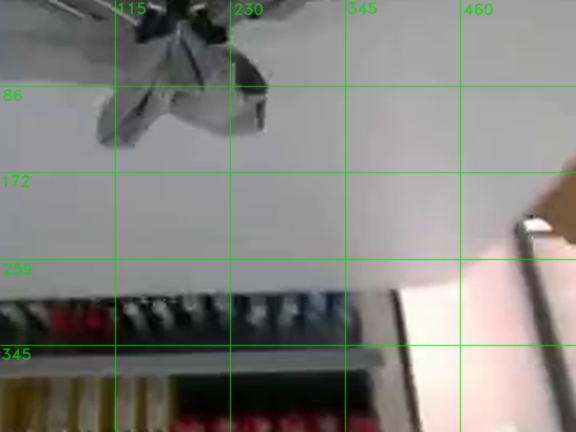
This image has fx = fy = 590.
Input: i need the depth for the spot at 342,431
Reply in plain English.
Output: Somewhere near 1.27 meters.
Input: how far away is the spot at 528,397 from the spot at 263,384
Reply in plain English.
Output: It comes to 1.03 meters.
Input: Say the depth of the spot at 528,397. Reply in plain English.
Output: Around 1.94 meters.
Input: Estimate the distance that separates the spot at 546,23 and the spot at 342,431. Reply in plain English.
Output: About 1.12 meters, straight-line.
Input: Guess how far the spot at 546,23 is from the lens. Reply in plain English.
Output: About 0.28 meters from the camera.
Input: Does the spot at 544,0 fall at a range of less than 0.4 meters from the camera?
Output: Yep
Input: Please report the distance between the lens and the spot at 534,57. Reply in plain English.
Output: Close to 0.30 meters.
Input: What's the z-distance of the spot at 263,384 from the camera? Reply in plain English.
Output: Somewhere near 1.30 meters.
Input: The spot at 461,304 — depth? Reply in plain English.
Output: About 2.05 meters from the camera.
